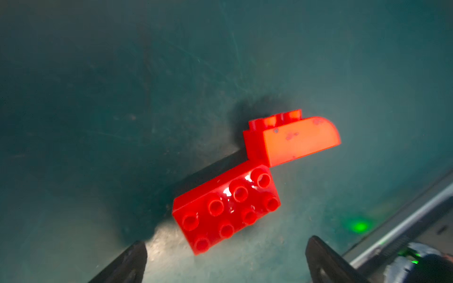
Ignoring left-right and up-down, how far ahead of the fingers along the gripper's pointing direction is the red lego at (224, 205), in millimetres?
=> 8 mm
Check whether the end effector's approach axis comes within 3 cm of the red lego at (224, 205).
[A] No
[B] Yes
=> B
